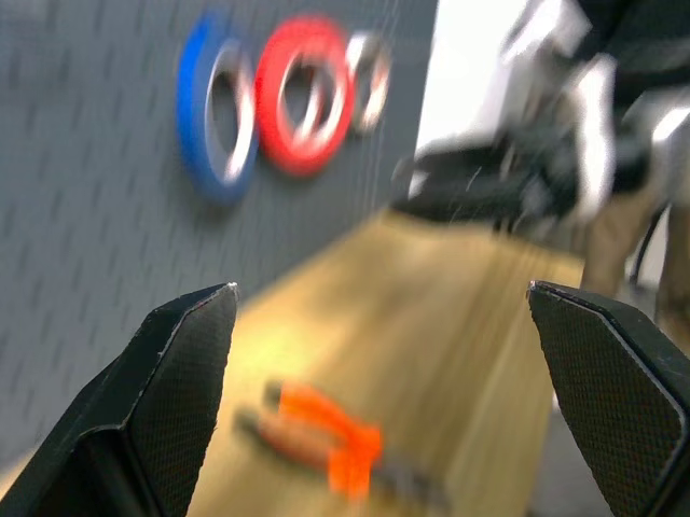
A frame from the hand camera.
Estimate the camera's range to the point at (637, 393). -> ~0.064 meters
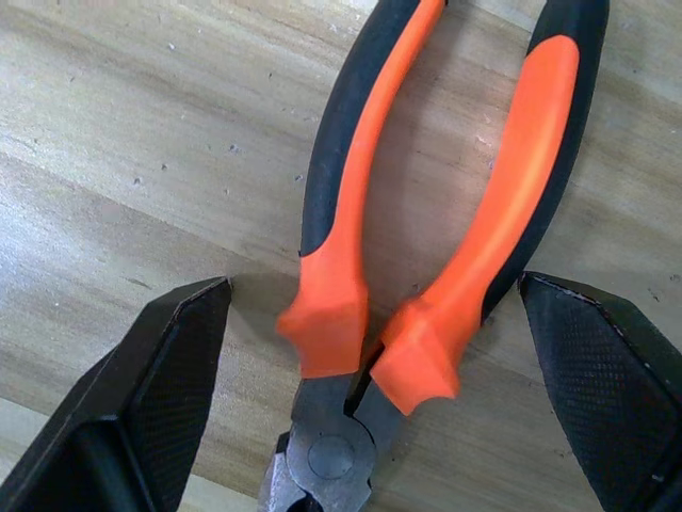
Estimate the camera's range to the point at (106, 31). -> ~0.100 meters
